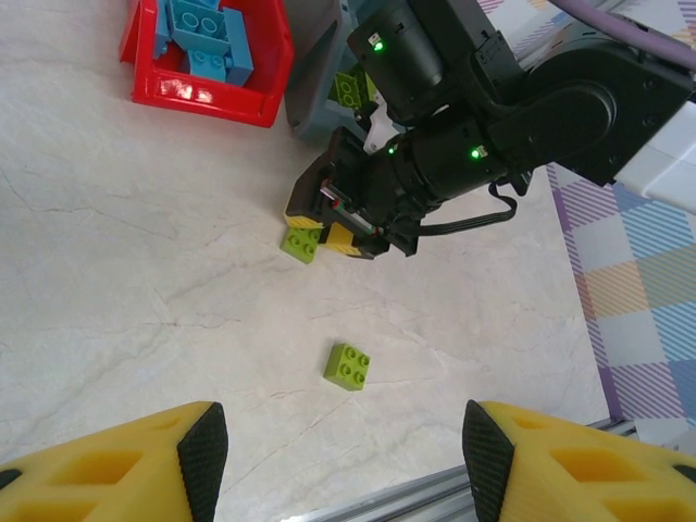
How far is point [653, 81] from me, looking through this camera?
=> 188 millimetres
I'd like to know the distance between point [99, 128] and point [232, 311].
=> 173 millimetres
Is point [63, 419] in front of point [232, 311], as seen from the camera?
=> yes
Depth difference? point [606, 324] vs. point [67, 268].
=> 482 millimetres
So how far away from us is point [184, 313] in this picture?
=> 322 millimetres
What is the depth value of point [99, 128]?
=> 323 millimetres
